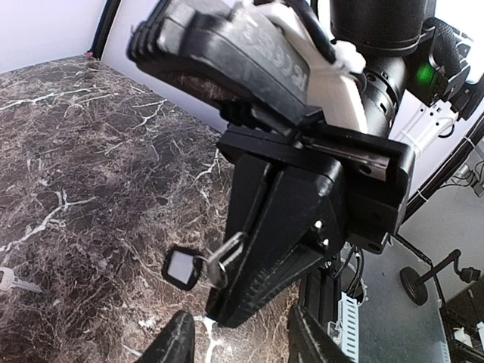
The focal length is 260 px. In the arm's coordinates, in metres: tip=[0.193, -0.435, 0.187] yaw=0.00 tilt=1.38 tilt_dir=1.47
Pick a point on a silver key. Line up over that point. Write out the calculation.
Silver key: at (19, 283)
Spot straight below the gripper: below the picture
Error right in the picture ≈ -0.149 m
Error up in the picture ≈ 0.041 m
Picture right, in the arm's axes = (cos(yaw), sin(yaw)) = (cos(0.00), sin(0.00)) = (1.000, 0.000)
Picture up, in the arm's axes = (-sin(yaw), cos(yaw)) = (0.000, 1.000)
Move = error right × picture right + error up × picture up = -0.149 × (1.000, 0.000) + 0.041 × (0.000, 1.000) = (-0.149, 0.041) m
Goal = tip + move = (0.193, -0.435) + (-0.149, 0.041) = (0.044, -0.394) m
Length of the move = √((-0.149)² + 0.041²) = 0.155 m
Lined up before moving (within 0.02 m)? 0.155 ≥ 0.02, so no
